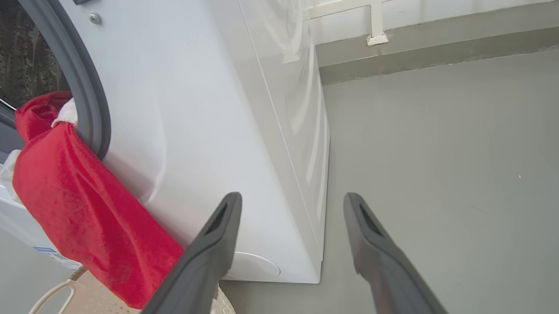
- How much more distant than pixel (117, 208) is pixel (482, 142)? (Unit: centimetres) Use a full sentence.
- From the camera, pixel (482, 142) is more distant than pixel (117, 208) by 27 centimeters.
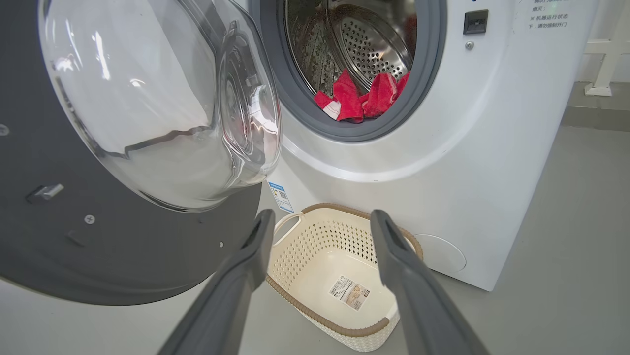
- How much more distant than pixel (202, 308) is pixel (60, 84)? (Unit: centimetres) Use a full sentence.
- From the camera, pixel (60, 84) is more distant than pixel (202, 308) by 9 centimeters.
